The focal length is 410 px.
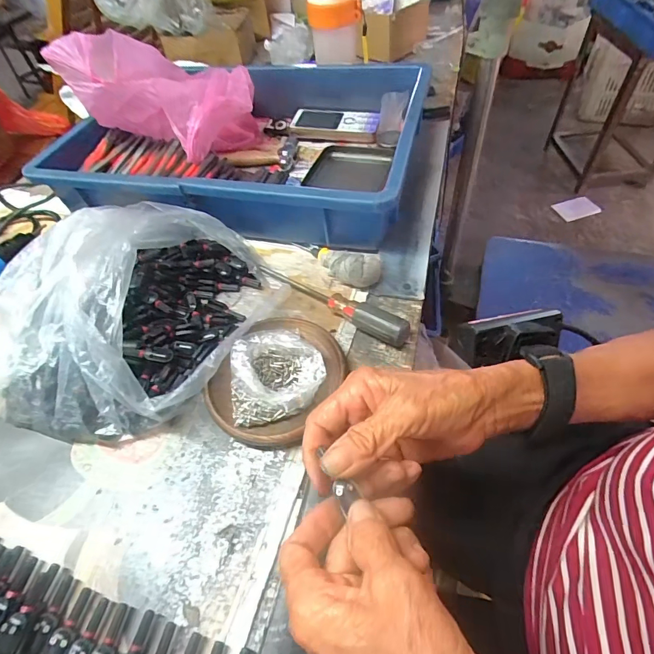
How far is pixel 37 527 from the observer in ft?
0.96

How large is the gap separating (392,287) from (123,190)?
0.30 meters

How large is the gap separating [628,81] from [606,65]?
1.935 feet

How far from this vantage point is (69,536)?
0.29 metres

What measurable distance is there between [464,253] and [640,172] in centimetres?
81.3

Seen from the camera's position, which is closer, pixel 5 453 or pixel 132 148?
pixel 5 453

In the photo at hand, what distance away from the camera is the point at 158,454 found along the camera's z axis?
1.056 feet

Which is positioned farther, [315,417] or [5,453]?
[5,453]

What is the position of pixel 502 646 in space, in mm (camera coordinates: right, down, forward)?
(152, 277, 352)

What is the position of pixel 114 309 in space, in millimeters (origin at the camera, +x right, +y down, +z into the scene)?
(-165, -14, 315)

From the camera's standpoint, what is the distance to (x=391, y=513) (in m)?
0.22

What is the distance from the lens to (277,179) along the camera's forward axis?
0.52 m

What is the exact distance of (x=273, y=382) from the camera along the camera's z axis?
339mm

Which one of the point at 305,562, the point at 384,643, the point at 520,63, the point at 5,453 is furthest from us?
the point at 520,63

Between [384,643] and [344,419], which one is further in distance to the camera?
[344,419]

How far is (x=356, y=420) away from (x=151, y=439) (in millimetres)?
182

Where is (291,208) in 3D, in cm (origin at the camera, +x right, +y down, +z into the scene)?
(-3.5, -11.4, 39.1)

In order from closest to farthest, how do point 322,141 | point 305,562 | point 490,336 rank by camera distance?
point 305,562, point 490,336, point 322,141

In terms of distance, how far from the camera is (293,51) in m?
0.72

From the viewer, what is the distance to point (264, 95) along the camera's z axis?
0.58 metres

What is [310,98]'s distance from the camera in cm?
57.7

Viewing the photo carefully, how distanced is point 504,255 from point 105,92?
971 millimetres

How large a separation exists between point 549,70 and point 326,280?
7.169 ft
